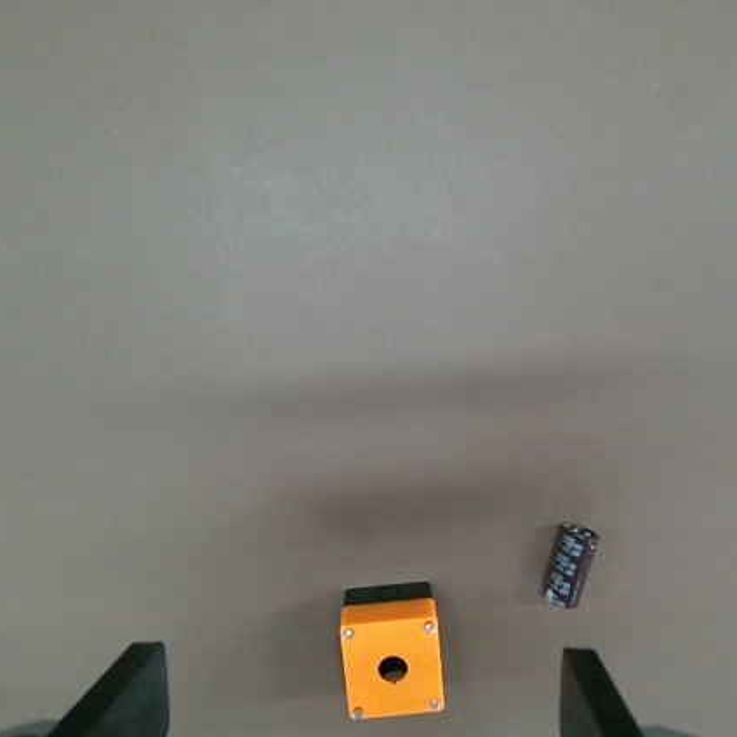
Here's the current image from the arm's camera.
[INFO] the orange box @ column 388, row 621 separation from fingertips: 0.344 m
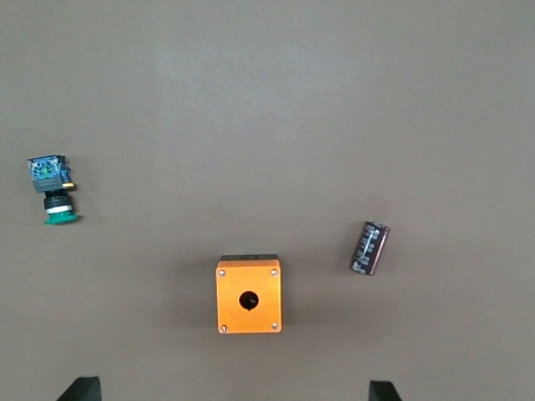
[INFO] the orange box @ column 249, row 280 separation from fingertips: 0.349 m
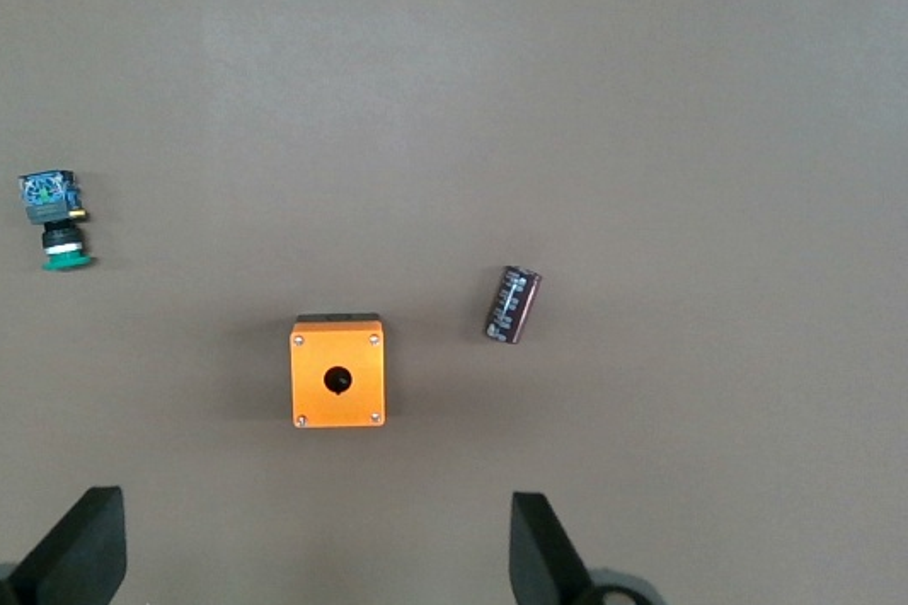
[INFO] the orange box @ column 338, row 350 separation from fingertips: 0.350 m
